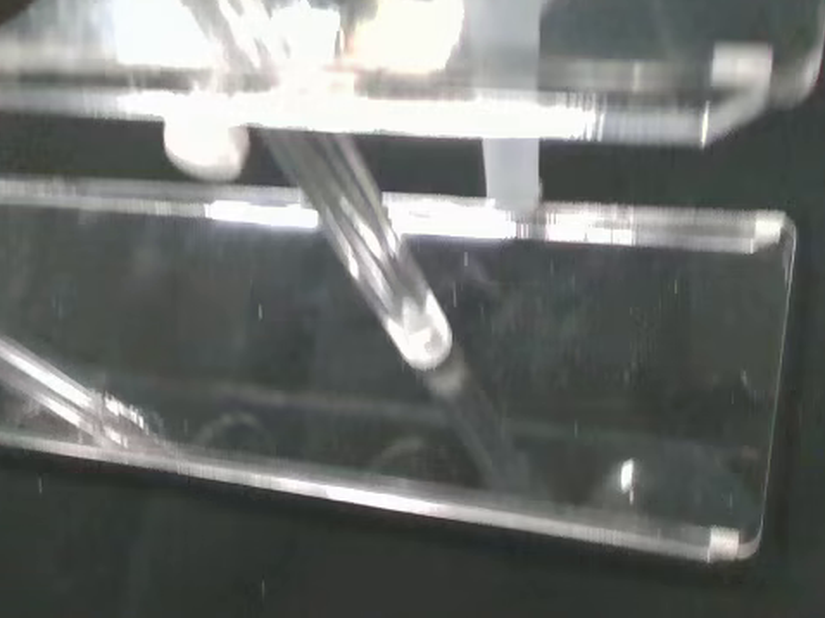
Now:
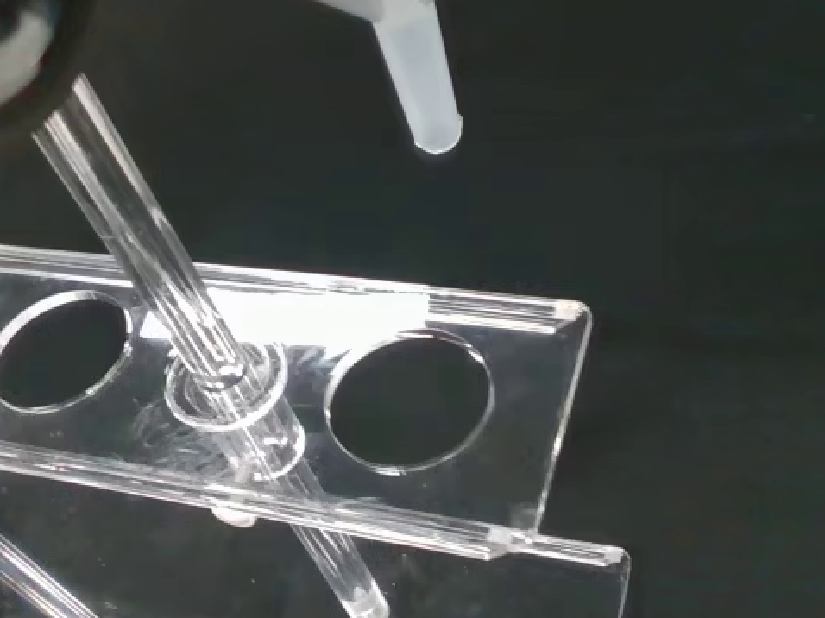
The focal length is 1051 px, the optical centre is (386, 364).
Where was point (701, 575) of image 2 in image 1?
out of view
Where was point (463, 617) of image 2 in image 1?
[553, 338]
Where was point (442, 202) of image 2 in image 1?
out of view
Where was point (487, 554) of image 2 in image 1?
[703, 129]
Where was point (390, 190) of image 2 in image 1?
out of view
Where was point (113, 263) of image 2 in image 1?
out of view
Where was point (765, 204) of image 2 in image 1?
out of view
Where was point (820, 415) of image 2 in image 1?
out of view
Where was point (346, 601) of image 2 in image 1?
[394, 329]
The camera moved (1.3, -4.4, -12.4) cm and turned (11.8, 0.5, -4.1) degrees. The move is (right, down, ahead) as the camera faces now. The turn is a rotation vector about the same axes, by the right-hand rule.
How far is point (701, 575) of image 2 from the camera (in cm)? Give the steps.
Match in image 1: out of view, so can't triangulate
Depth by eye ≈ 41.4 cm
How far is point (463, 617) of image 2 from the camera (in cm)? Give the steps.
Match in image 1: (553, 338)
Lens distortion: small
With the camera's turn undone = (553, 338) rotated by (-11.8, -0.5, 4.1) degrees = (540, 568)
Parallax in x = 540 - 463 = 77 px
Pixels from centre = 540 - 386 = 154 px
Depth = (focal length * move right - pixels from centre * move ahead) / parallax = (1051 * 1.3 - 154 * (-12.4)) / 77 = (1366.3 - (-1909.6)) / 77 = 3275.9 / 77 = 42.5 cm
